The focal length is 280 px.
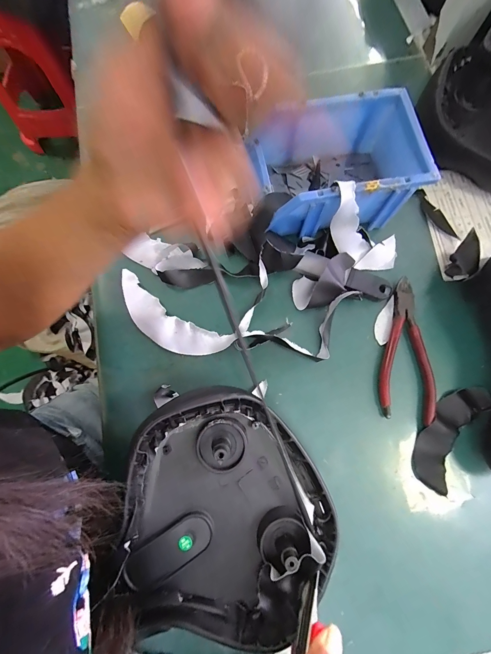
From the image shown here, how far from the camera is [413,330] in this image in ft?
1.02

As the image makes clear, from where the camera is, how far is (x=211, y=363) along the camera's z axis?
306 mm

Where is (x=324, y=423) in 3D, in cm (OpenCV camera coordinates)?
(8.1, 9.9, 29.3)

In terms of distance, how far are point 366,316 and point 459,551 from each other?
0.23 meters

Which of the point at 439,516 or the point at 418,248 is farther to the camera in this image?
the point at 418,248

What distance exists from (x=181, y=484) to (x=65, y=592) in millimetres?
88

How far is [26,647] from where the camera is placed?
14.2cm

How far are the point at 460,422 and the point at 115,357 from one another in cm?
36.5

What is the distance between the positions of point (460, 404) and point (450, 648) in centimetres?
21.2

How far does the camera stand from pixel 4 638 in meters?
0.14

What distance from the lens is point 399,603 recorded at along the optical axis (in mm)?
254

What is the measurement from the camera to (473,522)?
271 mm

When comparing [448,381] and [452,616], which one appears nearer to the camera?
[452,616]

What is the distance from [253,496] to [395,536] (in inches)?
5.83

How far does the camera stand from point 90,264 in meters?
0.21

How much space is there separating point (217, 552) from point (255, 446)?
0.08m

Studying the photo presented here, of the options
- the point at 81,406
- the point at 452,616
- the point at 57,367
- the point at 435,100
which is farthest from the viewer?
the point at 57,367

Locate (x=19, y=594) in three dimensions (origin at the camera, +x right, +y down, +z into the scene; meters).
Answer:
(-0.116, 0.137, 0.146)

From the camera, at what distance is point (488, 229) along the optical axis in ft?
1.15

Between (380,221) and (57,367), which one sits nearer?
(380,221)

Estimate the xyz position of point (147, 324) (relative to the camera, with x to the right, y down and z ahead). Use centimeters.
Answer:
(-10.7, -0.3, 31.1)

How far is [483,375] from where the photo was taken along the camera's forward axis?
32.1 cm

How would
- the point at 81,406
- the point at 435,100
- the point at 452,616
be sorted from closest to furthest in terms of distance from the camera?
the point at 452,616
the point at 435,100
the point at 81,406
